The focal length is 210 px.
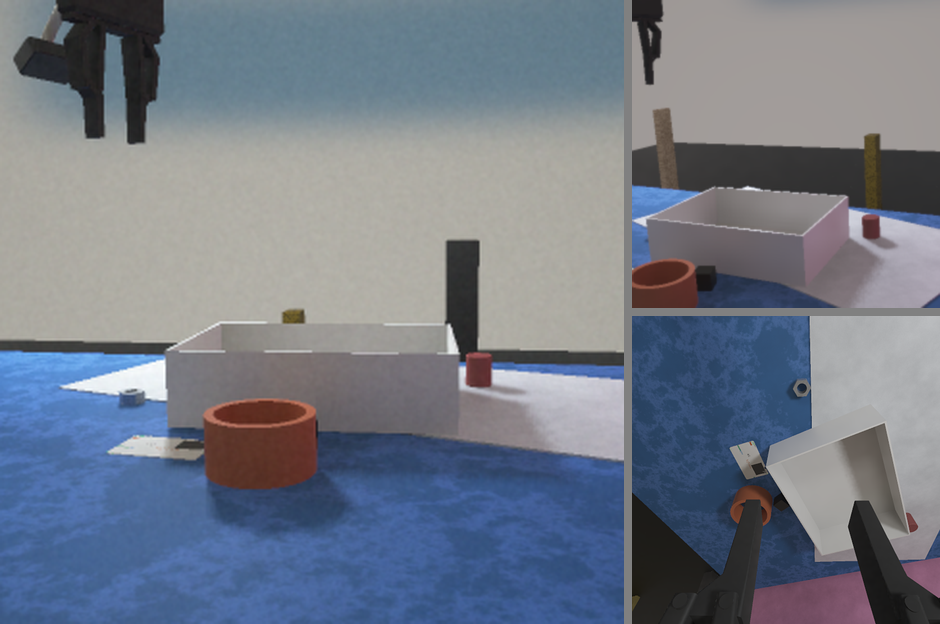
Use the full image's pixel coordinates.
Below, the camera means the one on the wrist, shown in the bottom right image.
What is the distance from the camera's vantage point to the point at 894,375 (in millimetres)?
338

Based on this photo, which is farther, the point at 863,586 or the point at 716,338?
the point at 863,586

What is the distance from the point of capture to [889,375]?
0.338m

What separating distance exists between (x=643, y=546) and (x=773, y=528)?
1.835 metres

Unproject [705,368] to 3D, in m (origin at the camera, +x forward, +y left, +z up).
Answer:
(0.343, 0.132, 0.168)

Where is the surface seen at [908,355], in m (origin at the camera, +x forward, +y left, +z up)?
(0.322, -0.189, 0.177)

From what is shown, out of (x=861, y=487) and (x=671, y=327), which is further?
(x=861, y=487)

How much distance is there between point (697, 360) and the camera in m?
0.337

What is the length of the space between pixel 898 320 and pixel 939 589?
76.4 centimetres

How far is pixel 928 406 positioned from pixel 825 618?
28.39 inches

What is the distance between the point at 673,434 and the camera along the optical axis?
0.415 metres

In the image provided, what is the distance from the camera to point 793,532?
574 mm

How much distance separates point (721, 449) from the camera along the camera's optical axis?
1.412 feet

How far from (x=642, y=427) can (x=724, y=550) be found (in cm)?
40.5

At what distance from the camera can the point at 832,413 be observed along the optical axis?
37.8 cm

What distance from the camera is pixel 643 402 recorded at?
14.92 inches

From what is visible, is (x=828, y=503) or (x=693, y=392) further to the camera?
(x=828, y=503)
